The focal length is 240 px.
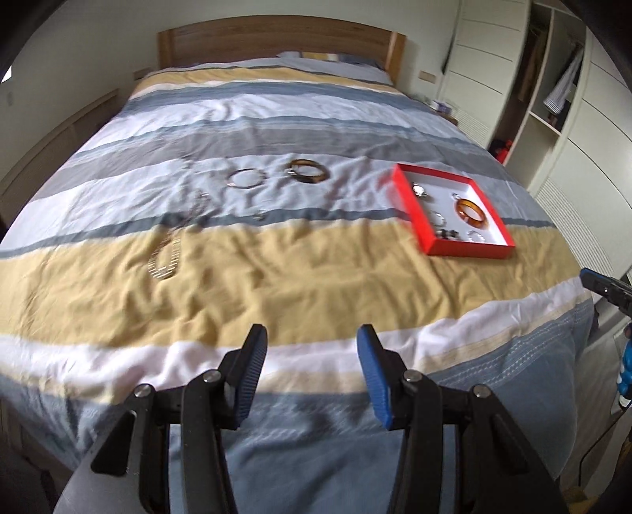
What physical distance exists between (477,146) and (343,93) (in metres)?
0.644

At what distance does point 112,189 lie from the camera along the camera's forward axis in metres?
0.348

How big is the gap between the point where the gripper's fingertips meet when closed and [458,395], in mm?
83

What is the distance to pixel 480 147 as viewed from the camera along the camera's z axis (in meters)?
0.731

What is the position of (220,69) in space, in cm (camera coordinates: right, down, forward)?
(-55.2, -117.1, 101.2)

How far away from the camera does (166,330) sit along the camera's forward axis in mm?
223

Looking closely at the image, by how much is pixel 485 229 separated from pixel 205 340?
0.519 m

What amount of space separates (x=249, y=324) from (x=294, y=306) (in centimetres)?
5.0

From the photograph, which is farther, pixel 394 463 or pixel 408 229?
pixel 408 229

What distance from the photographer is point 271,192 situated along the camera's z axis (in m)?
0.373

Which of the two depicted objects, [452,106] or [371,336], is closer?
[371,336]

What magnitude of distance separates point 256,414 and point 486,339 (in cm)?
28.4

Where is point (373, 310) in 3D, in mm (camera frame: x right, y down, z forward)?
(68, 49, 261)

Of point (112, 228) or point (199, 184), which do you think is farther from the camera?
point (199, 184)

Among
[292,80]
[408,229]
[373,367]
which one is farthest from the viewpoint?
[292,80]

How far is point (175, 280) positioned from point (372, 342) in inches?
9.57

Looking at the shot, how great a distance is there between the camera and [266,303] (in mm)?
248

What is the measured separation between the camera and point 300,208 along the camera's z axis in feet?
1.165

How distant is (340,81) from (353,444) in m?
1.564

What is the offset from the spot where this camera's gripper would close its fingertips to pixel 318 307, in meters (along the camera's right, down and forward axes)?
(0.007, 0.008, 0.122)

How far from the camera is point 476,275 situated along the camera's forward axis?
1.051 ft

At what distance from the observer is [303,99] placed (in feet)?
2.534

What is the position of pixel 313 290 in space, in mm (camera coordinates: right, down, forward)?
(1, 25, 261)

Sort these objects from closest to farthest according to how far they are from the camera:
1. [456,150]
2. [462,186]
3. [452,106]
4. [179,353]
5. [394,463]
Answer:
[394,463] → [179,353] → [462,186] → [456,150] → [452,106]

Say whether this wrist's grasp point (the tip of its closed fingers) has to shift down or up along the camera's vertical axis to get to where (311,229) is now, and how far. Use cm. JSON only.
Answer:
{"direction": "up", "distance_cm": 8.5}

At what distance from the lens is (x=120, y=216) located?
0.303 meters

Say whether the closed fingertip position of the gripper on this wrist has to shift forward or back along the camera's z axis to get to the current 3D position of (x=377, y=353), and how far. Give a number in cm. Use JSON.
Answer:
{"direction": "back", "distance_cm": 3.8}
